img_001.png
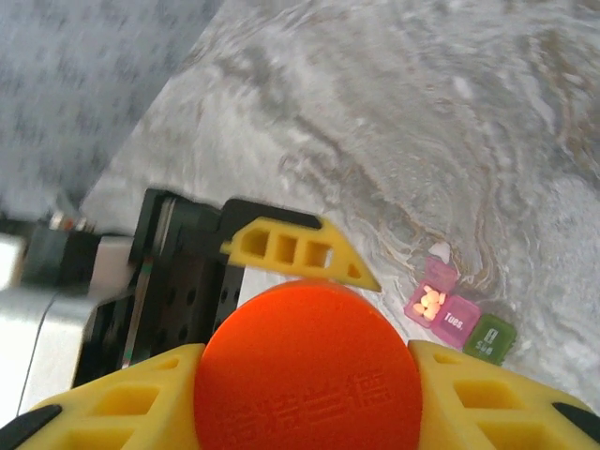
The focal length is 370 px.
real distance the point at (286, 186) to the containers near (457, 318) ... 9.6 in.
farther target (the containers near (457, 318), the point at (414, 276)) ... The point at (414, 276).
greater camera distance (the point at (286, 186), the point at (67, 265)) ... The point at (286, 186).
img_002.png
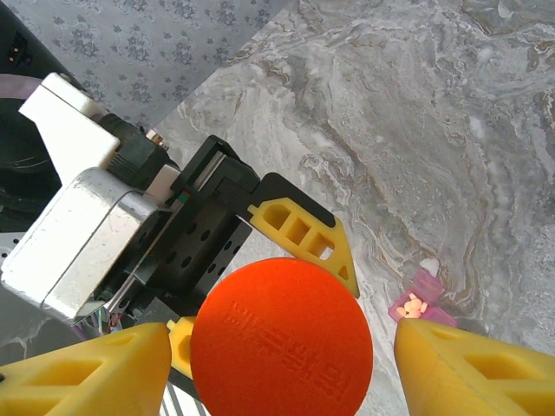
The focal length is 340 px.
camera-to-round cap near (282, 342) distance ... 3.5 in.
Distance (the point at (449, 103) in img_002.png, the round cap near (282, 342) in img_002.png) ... 17.3 in.
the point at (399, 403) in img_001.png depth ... 2.6 in.
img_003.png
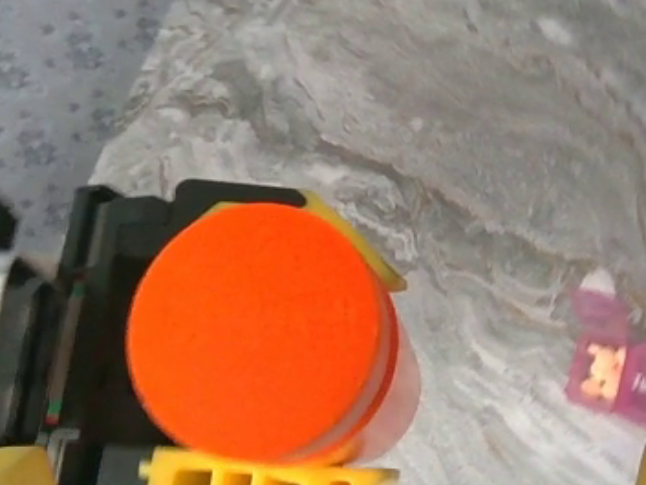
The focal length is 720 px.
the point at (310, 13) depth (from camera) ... 24.5 in.
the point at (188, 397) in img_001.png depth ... 2.6 in.
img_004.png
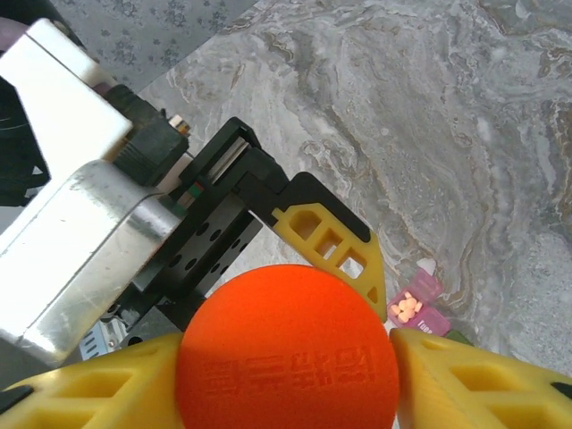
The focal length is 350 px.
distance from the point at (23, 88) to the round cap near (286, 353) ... 3.2 in.
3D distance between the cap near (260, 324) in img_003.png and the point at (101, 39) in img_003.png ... 28.5 in.
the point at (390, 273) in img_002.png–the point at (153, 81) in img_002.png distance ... 22.9 in.
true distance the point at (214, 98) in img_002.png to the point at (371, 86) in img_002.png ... 11.3 in.
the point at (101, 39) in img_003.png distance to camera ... 30.7 in.
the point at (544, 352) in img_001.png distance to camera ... 11.8 in.
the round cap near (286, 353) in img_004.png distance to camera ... 2.9 in.
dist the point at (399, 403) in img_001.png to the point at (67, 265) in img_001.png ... 3.4 in.
